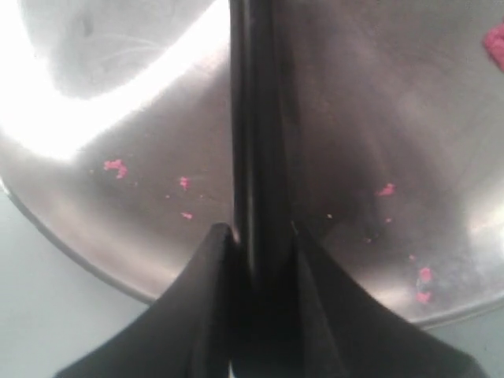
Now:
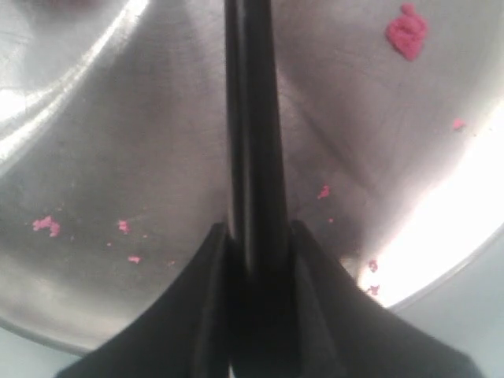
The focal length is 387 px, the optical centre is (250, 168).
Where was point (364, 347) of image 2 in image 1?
on the gripper
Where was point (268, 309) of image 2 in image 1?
moved
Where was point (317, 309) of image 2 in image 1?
on the gripper
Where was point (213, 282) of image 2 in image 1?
on the gripper
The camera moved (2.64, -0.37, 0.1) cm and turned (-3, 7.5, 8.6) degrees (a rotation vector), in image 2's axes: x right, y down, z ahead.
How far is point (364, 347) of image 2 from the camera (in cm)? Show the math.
Match in image 1: it moves with the camera, so can't triangulate
Estimated depth ≈ 6.3 cm
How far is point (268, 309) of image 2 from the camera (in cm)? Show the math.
Match in image 1: it moved, so can't triangulate
Estimated depth ≈ 9.9 cm
